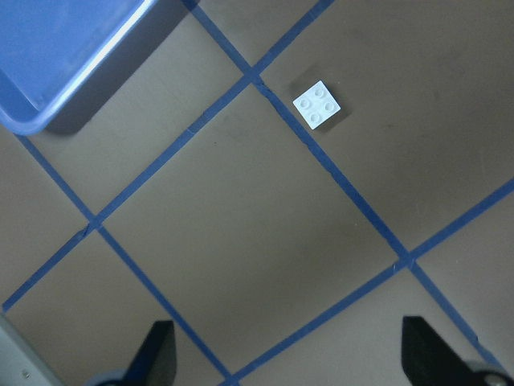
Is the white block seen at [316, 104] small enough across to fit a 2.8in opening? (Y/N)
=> Y
